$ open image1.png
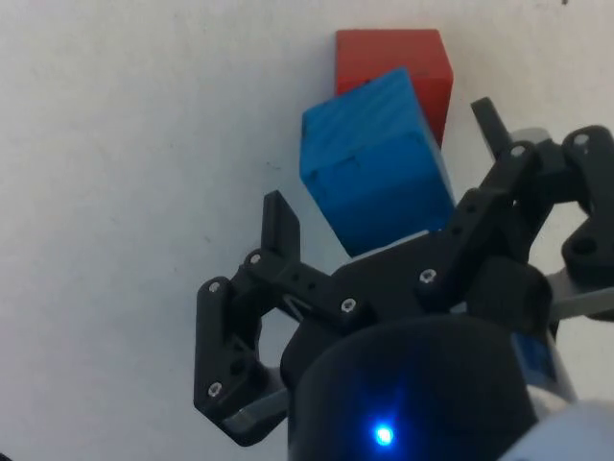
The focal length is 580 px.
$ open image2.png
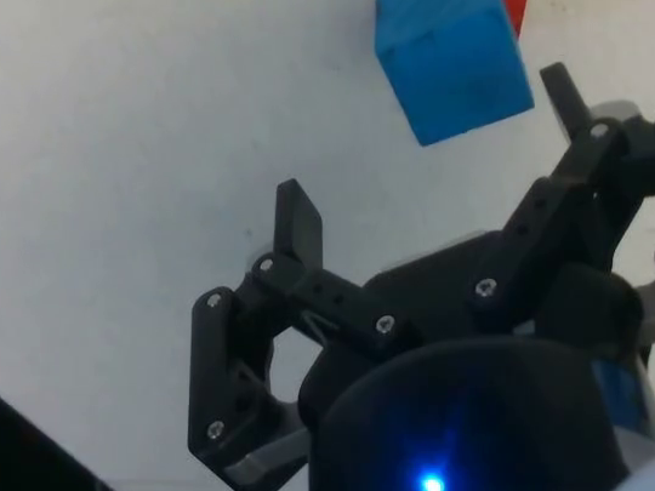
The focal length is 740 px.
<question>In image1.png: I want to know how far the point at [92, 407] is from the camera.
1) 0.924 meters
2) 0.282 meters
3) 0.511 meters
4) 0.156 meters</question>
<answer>3) 0.511 meters</answer>
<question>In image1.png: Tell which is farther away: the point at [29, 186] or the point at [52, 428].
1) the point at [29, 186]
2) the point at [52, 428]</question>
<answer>2) the point at [52, 428]</answer>
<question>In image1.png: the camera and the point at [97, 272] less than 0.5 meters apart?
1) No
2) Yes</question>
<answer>2) Yes</answer>
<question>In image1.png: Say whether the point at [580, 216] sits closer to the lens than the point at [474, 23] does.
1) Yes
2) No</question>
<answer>2) No</answer>
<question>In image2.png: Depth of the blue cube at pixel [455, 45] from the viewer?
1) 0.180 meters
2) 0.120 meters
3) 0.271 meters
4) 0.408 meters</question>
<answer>3) 0.271 meters</answer>
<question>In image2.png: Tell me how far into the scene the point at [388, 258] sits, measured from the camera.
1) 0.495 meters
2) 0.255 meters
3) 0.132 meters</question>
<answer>1) 0.495 meters</answer>
